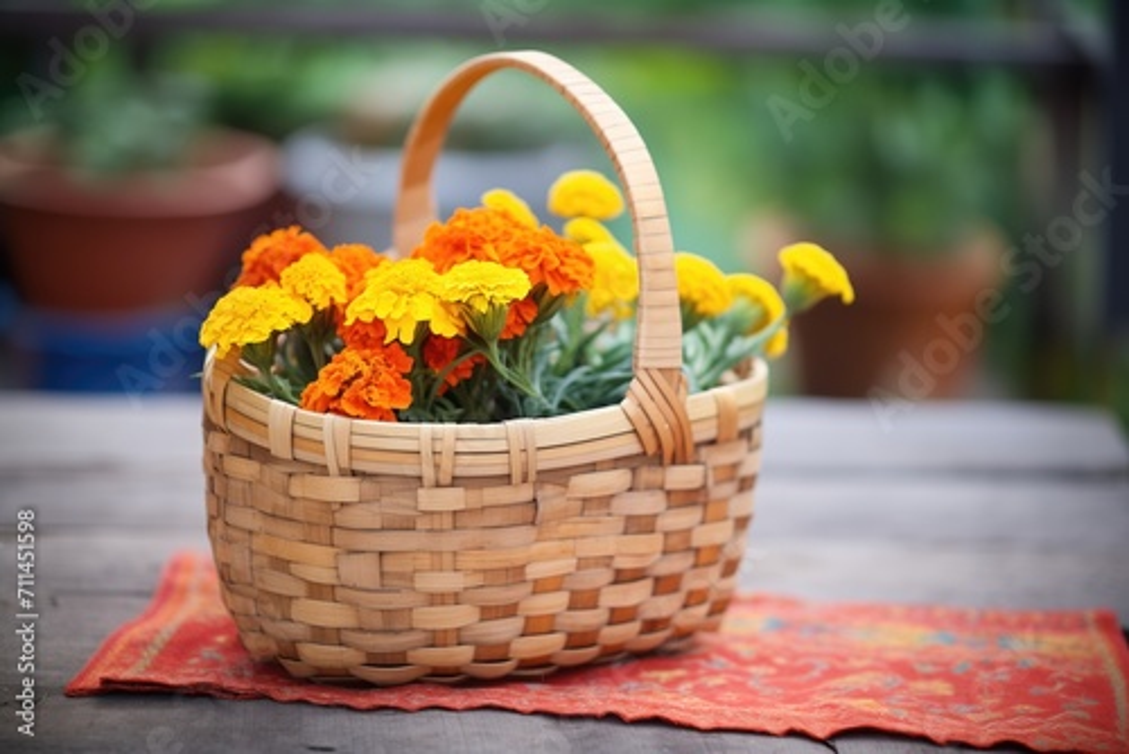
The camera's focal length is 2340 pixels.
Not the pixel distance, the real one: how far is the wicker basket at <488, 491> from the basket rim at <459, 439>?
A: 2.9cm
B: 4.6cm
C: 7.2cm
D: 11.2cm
A

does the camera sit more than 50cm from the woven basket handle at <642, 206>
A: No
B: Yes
B

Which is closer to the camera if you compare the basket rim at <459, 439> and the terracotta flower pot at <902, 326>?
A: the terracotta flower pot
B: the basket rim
B

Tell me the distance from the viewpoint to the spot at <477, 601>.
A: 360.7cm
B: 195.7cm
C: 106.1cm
C

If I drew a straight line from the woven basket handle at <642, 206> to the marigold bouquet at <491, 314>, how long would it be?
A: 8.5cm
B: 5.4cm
A

